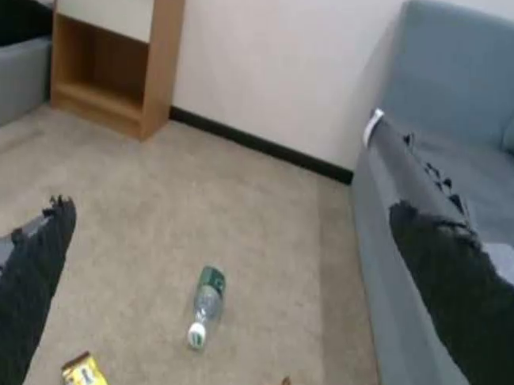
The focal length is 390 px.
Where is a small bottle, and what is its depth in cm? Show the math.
Pixel: (209, 295)
Edge pixels: (193, 305), (221, 311)
Size in the image = √((221 − 193)² + (311 − 305)²) = 29 px
Actual size ≈ 5.9 cm
Depth = focal length × actual size ÷ size in the image = 390 × 5.9 ÷ 29 = 79.3 cm
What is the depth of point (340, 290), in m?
1.008
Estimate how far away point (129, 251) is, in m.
0.920
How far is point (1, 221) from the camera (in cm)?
89.4
